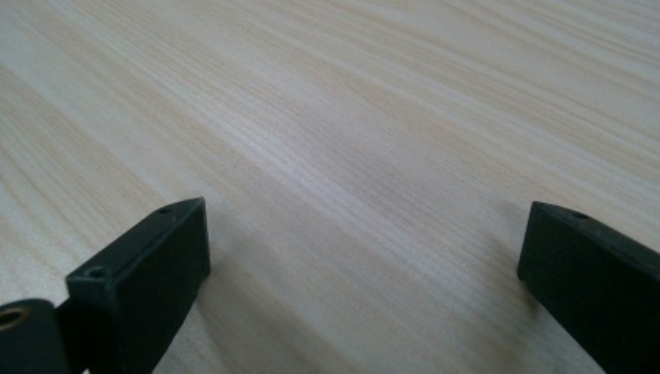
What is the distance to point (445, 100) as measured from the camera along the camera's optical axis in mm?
129

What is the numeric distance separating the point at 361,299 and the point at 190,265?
47 millimetres

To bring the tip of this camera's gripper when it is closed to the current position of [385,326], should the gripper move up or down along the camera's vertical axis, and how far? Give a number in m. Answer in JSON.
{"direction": "down", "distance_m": 0.031}

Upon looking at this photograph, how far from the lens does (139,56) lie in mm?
140

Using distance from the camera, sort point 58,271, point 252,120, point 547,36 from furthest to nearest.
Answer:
point 547,36 → point 252,120 → point 58,271

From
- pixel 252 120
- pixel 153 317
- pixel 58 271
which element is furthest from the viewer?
pixel 252 120

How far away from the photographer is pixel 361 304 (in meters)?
0.10

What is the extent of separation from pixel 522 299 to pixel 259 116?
0.341 feet

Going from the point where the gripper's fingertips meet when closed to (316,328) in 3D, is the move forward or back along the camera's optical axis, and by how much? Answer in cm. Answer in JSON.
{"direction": "back", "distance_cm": 2.0}

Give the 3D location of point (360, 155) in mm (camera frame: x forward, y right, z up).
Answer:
(117, 11, 11)

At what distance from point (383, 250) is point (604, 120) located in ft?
0.32

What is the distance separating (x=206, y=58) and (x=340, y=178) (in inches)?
3.08

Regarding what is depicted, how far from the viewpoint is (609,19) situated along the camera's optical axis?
5.91 inches

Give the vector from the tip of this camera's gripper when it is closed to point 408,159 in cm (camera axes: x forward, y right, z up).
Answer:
(0.4, 1.8, 1.6)

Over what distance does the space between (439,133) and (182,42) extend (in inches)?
4.44

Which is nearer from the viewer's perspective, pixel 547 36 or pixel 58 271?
pixel 58 271

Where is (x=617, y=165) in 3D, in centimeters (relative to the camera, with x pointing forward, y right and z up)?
(11.5, 9.9, 0.7)

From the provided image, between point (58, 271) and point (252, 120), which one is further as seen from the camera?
point (252, 120)

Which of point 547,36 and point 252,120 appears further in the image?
point 547,36

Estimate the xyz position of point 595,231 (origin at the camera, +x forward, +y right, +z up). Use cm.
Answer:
(6.7, 5.3, -0.9)

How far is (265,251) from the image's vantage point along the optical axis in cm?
10.2

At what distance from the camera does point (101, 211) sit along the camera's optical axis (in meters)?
0.11

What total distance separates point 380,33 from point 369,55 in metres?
0.01

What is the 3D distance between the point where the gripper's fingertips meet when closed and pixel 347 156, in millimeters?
18

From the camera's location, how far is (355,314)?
94mm

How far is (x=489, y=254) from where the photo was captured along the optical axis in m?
0.10

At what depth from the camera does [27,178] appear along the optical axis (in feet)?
0.37
